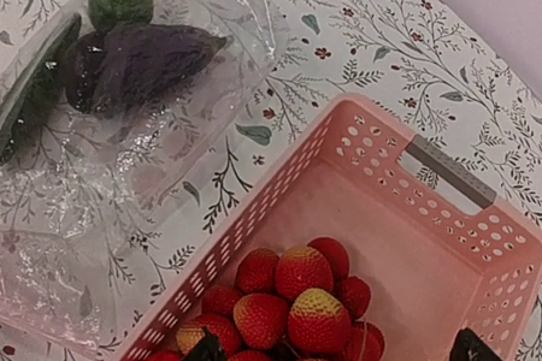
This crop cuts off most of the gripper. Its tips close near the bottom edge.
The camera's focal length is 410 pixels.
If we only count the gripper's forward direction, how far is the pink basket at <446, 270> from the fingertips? It's 19.9 cm.
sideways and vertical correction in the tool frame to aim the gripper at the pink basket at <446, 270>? Go 10.1 cm right and 16.2 cm down.
